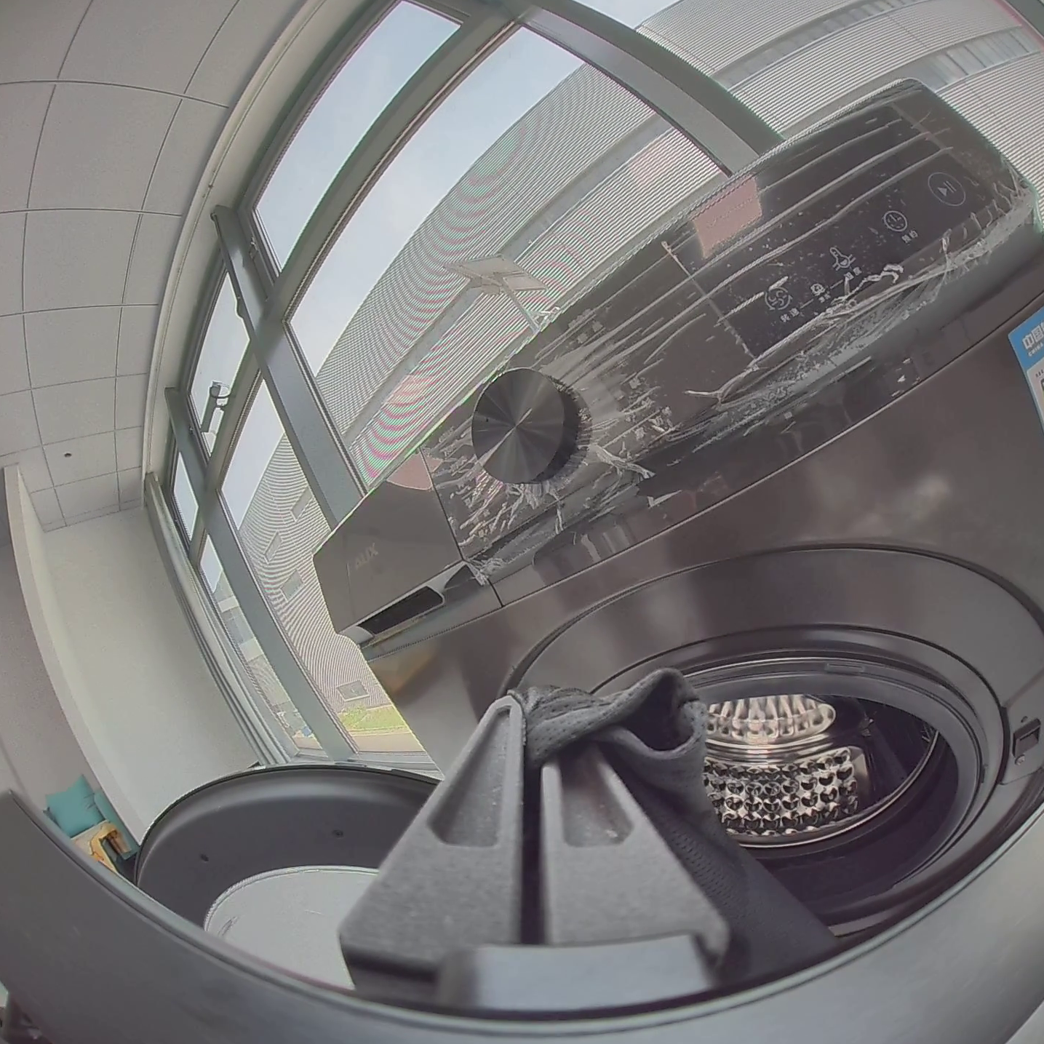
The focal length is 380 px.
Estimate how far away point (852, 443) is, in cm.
12.8
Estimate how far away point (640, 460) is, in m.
0.170
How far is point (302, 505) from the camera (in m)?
1.588
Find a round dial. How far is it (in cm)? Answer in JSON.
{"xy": [527, 420], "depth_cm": 18.6}
